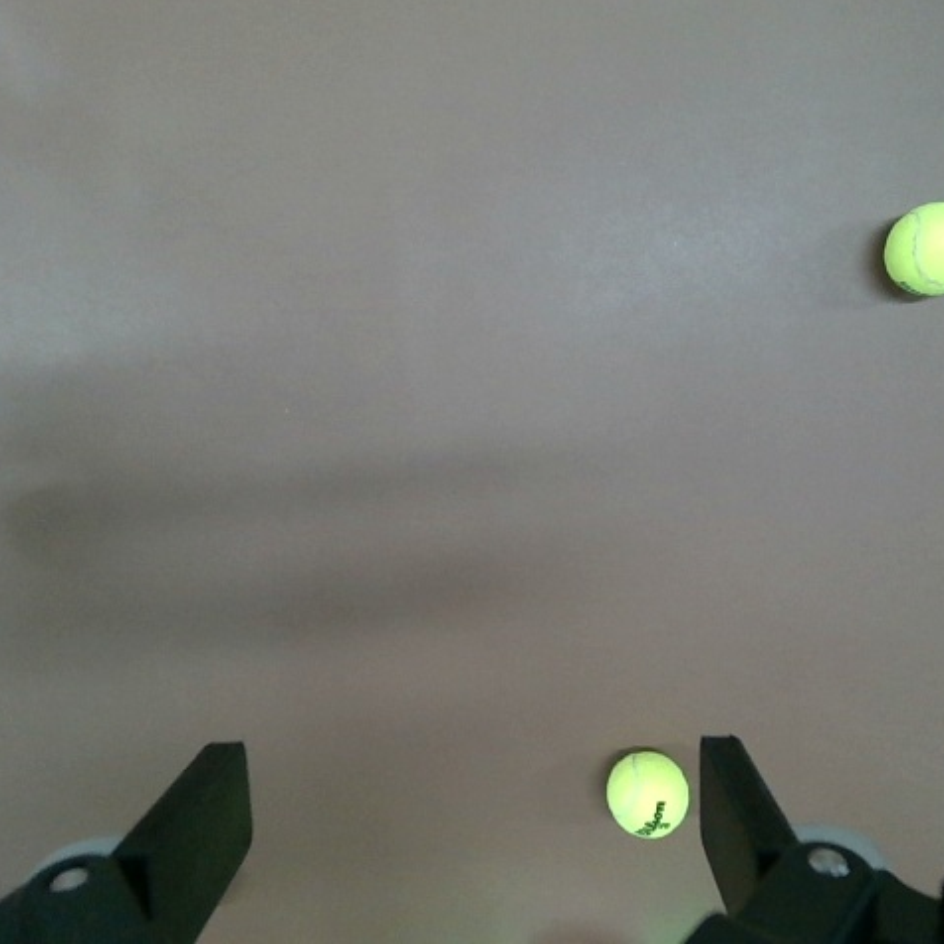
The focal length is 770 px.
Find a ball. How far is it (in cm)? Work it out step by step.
Pixel: (939, 244)
Opposite edges: (936, 203), (936, 294)
Apparent size = 294 - 203 = 91 px
Real size ~ 6.5 cm
Depth = focal length * real size / apparent size = 770 * 6.5 / 91 = 55.0 cm
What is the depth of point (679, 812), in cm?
62.9
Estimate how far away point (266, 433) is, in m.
0.648
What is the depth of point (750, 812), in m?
0.119
